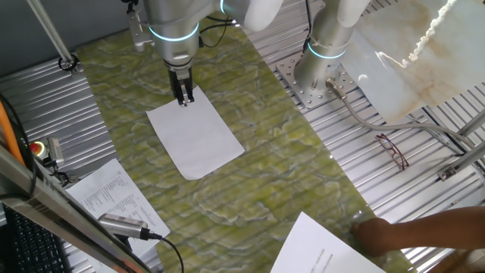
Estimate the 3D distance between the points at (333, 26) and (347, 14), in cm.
6.4
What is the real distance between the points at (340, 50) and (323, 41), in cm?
7.1
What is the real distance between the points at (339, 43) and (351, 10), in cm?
13.3
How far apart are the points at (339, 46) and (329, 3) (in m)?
0.16
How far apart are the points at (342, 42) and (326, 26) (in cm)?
7.9
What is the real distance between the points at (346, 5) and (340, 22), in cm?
7.0
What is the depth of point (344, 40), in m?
1.04
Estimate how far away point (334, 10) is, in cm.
93.5
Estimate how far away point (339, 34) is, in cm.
100.5
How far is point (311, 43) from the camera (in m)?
1.09
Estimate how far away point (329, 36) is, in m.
1.02
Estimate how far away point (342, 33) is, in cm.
100.3
